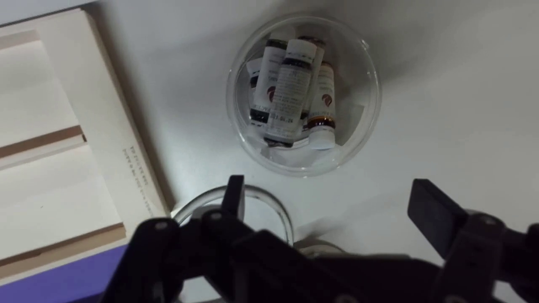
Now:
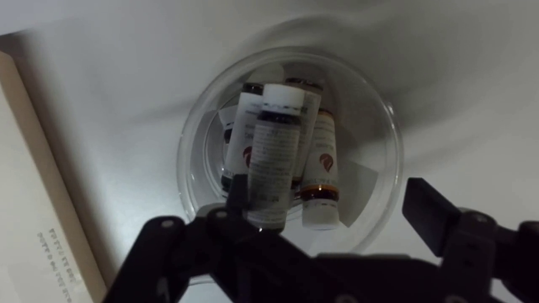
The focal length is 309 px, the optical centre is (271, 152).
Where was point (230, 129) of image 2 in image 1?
[255, 76]
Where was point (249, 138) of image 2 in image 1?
[272, 80]
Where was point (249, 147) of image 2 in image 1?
[272, 86]
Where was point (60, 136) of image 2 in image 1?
[128, 82]
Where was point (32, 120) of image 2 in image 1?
[111, 68]
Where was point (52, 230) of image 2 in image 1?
[132, 147]
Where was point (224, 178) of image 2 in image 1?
[252, 111]
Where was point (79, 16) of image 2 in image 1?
out of view
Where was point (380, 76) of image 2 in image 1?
[370, 37]
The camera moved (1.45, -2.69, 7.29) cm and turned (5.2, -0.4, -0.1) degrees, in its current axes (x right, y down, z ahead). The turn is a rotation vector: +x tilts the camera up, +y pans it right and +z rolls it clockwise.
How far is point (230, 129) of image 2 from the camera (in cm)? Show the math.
In image 1: (255, 76)
Lens distortion: small
Corrected for the turn = (255, 76) rotated by (-5.2, 0.4, 0.1) degrees = (258, 105)
Disparity in x = 258 − 230 = 28 px
Pixels from centre = 258 − 271 = -13 px
Depth = (focal length × move right − pixels from centre × move ahead) / disparity = (309 × 1.45 − (-13) × 7.29) / 28 = (448.05 − (-94.77)) / 28 = 542.82 / 28 = 19.4 cm
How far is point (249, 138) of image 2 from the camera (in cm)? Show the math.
In image 1: (272, 80)
Lens distortion: small
Corrected for the turn = (272, 80) rotated by (-5.2, 0.4, 0.1) degrees = (274, 109)
Disparity in y = 109 − 138 = -29 px
Pixels from centre = 109 − 152 = -43 px
Depth = (focal length × move down − pixels from centre × move ahead) / disparity = (309 × (-2.69) − (-43) × 7.29) / (-29) = (-831.21 − (-313.47)) / (-29) = -517.74 / (-29) = 17.9 cm
